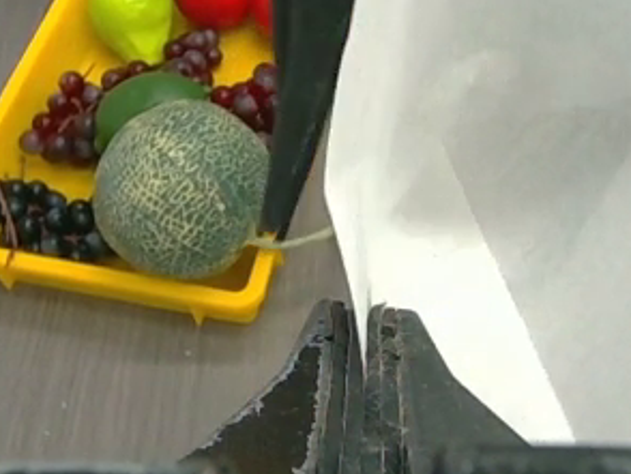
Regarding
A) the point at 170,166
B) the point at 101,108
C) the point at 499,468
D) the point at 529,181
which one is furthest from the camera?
the point at 101,108

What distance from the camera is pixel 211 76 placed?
730 mm

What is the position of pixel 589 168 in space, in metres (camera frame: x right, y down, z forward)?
(0.053, -0.013, 0.160)

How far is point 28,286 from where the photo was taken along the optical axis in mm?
656

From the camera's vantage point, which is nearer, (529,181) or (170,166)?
(529,181)

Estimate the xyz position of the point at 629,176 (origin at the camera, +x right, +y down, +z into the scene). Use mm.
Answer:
(61, -12, 159)

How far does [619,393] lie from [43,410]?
51.7cm

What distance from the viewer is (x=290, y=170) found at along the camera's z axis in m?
0.161

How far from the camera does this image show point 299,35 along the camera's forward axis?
14.7cm

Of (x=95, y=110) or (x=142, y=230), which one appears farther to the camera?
(x=95, y=110)

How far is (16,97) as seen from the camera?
0.677 metres

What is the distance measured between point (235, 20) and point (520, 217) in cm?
62.9

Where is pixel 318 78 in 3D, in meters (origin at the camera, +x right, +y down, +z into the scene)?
(0.001, -0.028, 0.150)

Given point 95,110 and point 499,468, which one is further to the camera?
point 95,110

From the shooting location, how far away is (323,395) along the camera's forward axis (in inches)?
3.88

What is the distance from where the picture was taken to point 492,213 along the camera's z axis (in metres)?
0.165

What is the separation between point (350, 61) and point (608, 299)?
0.069 meters

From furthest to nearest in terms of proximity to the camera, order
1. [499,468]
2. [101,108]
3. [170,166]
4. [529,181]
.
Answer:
1. [101,108]
2. [170,166]
3. [529,181]
4. [499,468]

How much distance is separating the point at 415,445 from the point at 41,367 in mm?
581

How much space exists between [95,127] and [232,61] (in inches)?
5.87

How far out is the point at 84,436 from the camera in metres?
0.594

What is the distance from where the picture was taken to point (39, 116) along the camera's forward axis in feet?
2.273

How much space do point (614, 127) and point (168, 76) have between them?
1.701 feet
